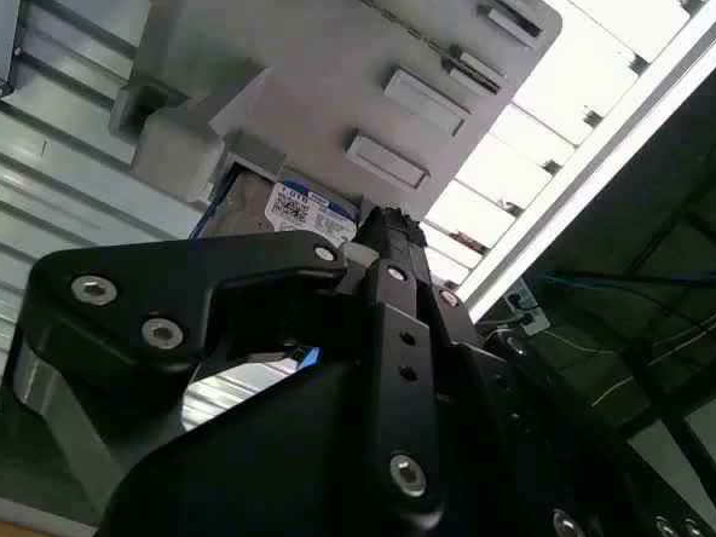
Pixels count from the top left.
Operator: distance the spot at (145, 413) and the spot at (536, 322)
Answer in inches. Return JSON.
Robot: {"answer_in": 57.8}
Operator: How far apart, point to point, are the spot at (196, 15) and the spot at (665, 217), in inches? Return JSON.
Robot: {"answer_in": 51.1}
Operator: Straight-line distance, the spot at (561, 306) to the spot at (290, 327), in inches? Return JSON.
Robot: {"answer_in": 55.6}
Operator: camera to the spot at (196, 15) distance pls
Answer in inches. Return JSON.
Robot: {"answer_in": 11.2}
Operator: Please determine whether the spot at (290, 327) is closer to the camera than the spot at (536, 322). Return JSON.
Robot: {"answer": true}
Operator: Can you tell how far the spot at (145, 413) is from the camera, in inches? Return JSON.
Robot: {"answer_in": 2.7}
